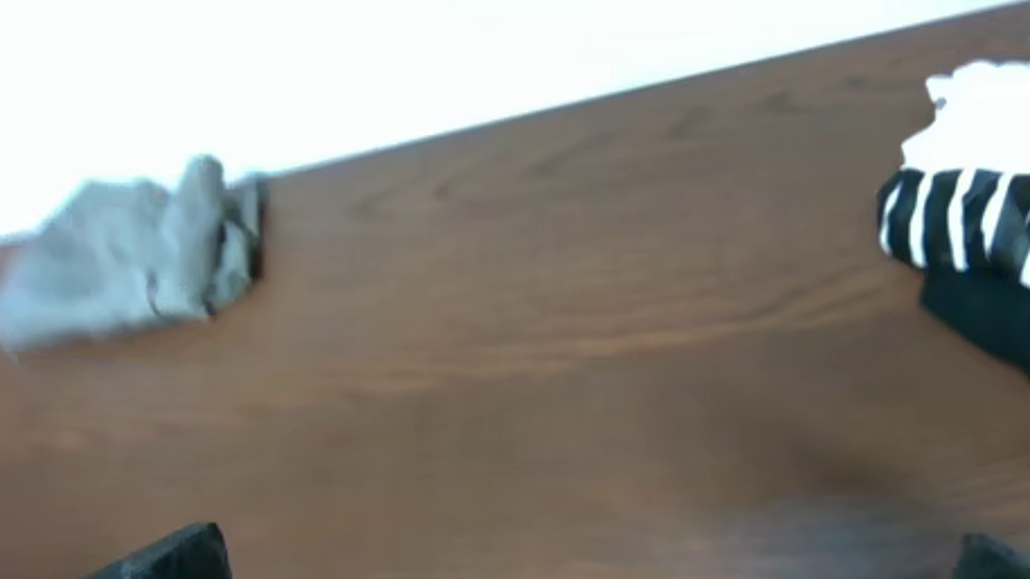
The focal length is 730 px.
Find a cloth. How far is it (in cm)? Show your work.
Pixel: (140, 257)
Edges: (6, 271), (260, 227)
Span in the image = √((260 − 6)² + (271 − 227)²) = 258 px
True span ≈ 25.4 cm
Distance = focal length × true span / span in the image = 730 × 25.4 / 258 = 71.9 cm
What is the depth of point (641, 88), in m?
0.760
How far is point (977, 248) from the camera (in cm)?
43.7
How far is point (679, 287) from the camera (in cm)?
57.1
